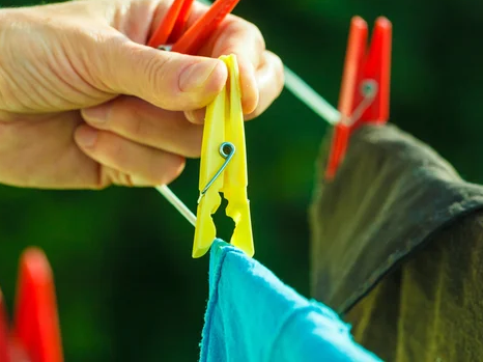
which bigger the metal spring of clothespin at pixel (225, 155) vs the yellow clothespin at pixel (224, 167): the yellow clothespin
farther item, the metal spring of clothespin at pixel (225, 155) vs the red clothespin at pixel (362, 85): the red clothespin
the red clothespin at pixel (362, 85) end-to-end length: 0.08 metres
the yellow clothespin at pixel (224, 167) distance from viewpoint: 0.40 metres
